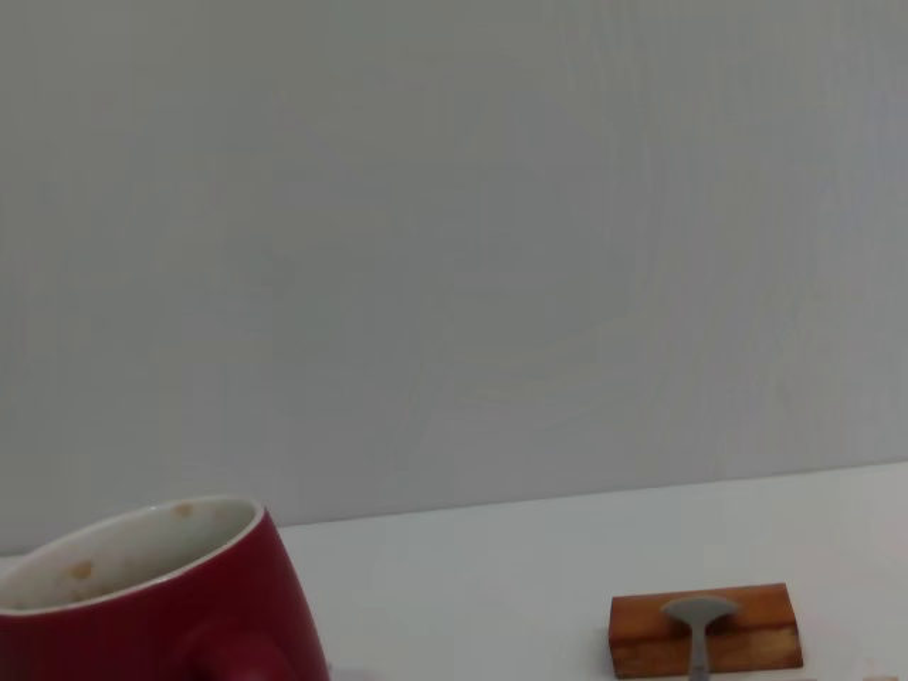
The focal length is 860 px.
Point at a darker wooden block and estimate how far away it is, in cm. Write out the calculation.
Location: (755, 639)
Edge pixels: (609, 640), (797, 625)
Span in the image = sqrt((797 - 609)**2 + (640 - 625)**2) = 189 px
Physical span ~ 6.3 cm
Depth = focal length * physical span / span in the image = 860 * 6.3 / 189 = 28.7 cm
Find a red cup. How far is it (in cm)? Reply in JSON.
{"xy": [178, 589], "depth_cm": 22.6}
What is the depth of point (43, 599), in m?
0.261
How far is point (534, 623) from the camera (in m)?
0.350
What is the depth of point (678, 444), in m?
0.462
